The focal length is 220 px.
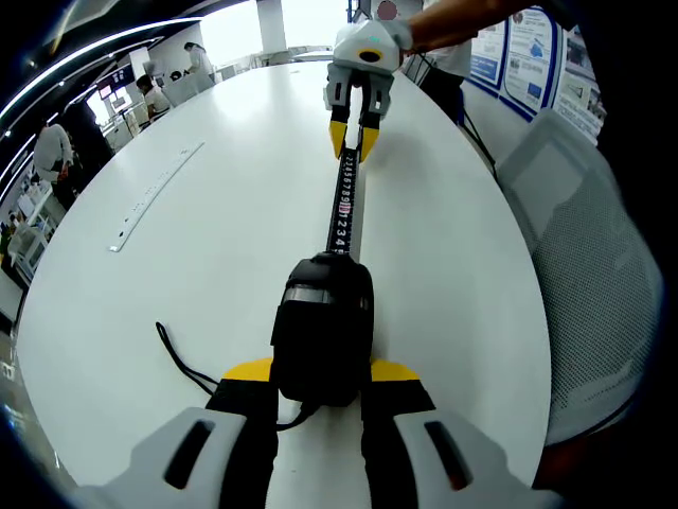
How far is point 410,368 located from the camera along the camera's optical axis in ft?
0.49

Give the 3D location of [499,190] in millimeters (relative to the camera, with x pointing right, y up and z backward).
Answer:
(274, 108, -273)

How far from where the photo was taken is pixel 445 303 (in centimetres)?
17.7

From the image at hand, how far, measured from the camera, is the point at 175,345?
0.16 meters

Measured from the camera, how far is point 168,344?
0.498 ft

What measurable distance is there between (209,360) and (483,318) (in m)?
0.25

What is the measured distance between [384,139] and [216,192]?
28.5 centimetres

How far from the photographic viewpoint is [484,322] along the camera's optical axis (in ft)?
0.54

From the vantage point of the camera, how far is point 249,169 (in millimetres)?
297

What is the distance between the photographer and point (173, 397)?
0.13 meters

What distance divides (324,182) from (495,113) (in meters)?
2.33

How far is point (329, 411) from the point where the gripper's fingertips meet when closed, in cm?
5.5

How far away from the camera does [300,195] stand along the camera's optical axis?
0.842ft

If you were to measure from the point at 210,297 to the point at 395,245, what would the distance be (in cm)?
18.5

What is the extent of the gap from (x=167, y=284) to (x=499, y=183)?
20.30 inches

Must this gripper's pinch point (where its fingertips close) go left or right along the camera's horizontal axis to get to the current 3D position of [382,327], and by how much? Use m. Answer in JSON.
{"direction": "right", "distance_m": 0.038}

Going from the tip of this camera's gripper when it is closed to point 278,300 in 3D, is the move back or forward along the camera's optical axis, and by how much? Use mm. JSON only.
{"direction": "forward", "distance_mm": 67}

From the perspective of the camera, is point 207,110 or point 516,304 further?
point 207,110

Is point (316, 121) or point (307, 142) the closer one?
point (307, 142)

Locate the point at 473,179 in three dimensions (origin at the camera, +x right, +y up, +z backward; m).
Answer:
(0.224, 0.121, -0.283)

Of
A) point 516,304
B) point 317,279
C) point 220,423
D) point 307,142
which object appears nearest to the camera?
point 220,423

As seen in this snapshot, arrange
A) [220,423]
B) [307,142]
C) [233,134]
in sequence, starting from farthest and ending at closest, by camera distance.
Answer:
[233,134] → [307,142] → [220,423]

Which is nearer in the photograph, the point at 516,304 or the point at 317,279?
the point at 317,279

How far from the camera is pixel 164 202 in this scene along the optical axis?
0.887 ft

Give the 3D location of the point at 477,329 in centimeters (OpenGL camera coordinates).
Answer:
(13.2, -6.5, -16.1)

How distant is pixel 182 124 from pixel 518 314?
89.7 cm

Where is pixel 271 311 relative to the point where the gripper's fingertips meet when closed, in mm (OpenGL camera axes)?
(-52, 13, -62)
